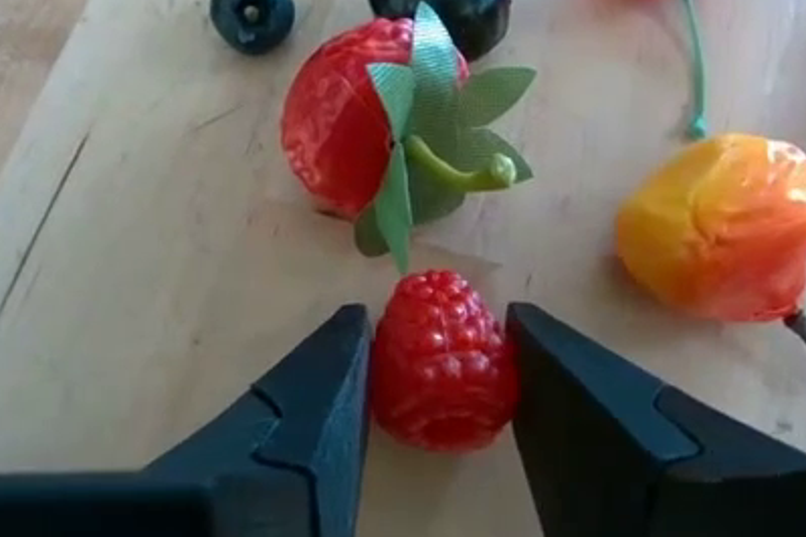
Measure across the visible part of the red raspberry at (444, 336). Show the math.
Actual span ≈ 2.7 cm
Edge pixels: (444, 269), (444, 451)
Apparent span = 451 - 269 = 182 px
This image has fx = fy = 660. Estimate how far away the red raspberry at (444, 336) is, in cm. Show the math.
Distance = focal length × actual span / apparent span = 660 × 2.7 / 182 = 9.8 cm
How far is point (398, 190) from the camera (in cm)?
9.4
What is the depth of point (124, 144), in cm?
11.8
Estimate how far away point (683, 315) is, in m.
0.11
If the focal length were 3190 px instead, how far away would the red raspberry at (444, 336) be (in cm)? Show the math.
Distance = focal length × actual span / apparent span = 3190 × 2.7 / 182 = 47.3 cm
